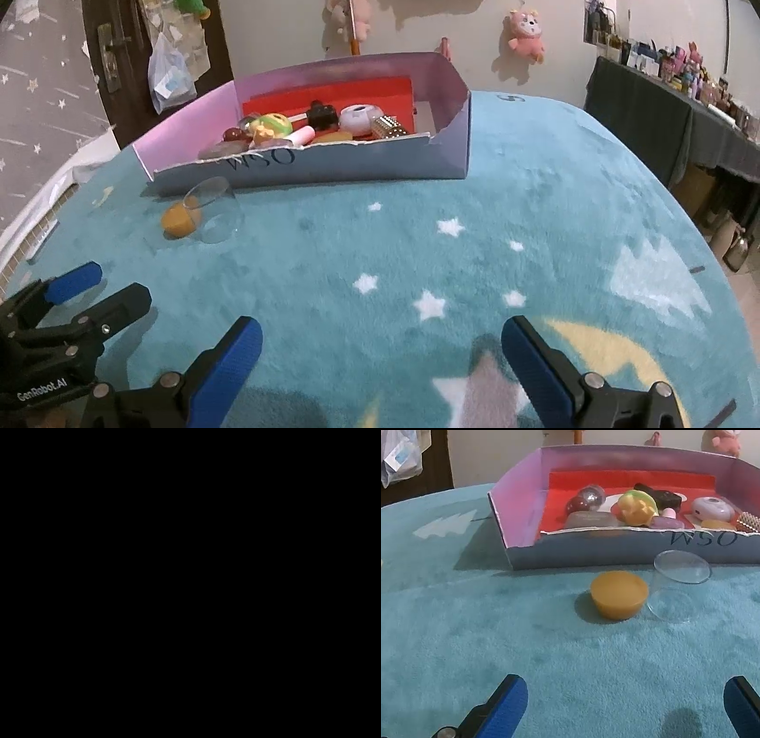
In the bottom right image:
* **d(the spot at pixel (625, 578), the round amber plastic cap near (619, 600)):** 2 centimetres
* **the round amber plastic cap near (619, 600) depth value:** 16 centimetres
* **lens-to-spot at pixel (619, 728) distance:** 11 centimetres
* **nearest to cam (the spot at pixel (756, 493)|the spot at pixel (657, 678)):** the spot at pixel (657, 678)
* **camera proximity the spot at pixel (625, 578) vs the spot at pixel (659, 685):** the spot at pixel (659, 685)
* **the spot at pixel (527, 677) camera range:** 14 centimetres
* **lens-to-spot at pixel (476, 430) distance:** 116 centimetres
